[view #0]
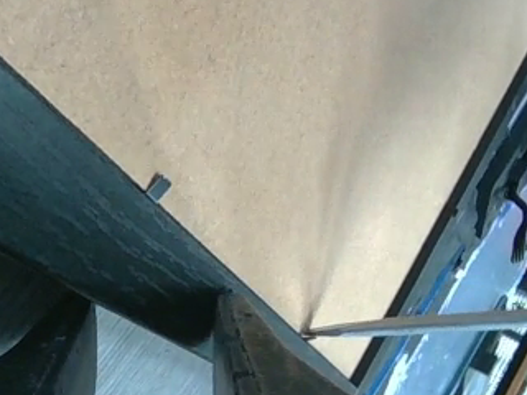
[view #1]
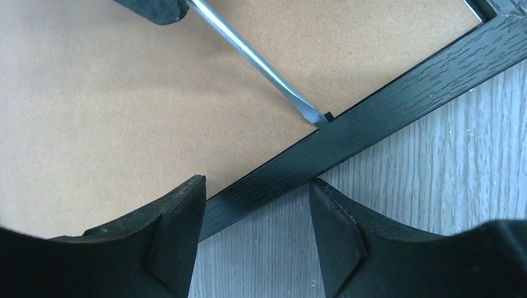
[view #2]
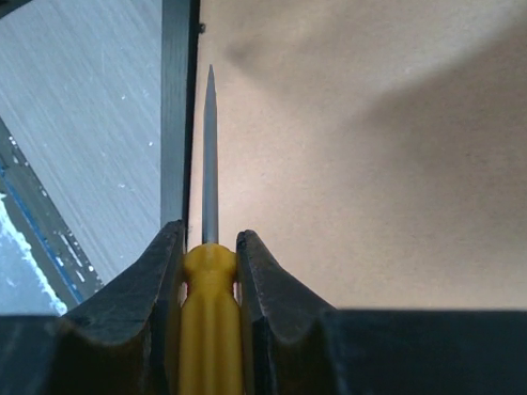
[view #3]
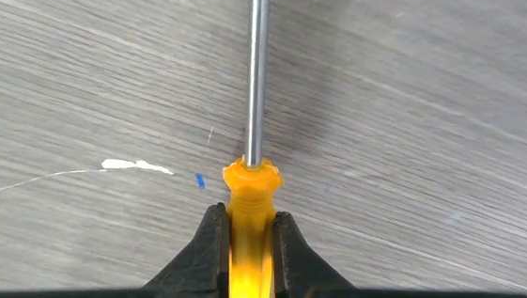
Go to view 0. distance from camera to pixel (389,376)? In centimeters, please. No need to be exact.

48 centimeters

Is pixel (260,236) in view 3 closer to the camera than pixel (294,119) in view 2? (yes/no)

yes

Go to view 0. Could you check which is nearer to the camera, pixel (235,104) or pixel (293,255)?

pixel (235,104)

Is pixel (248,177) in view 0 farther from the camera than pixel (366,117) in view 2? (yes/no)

no

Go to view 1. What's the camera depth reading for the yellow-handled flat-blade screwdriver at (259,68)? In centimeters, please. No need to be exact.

13 centimeters

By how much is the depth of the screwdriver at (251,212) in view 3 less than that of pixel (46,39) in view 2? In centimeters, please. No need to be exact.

19 centimeters

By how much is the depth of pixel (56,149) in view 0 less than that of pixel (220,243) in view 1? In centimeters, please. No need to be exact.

9 centimeters

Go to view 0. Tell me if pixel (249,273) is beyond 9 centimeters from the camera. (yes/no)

yes

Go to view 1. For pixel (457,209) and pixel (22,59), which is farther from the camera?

pixel (22,59)

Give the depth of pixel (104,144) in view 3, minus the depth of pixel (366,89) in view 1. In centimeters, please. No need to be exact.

4 centimeters

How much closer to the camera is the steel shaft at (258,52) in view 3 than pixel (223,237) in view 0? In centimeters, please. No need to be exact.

3 centimeters

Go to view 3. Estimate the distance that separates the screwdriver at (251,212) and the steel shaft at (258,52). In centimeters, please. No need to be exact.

5 centimeters

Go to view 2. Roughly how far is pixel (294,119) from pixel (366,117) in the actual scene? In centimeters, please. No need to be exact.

3 centimeters

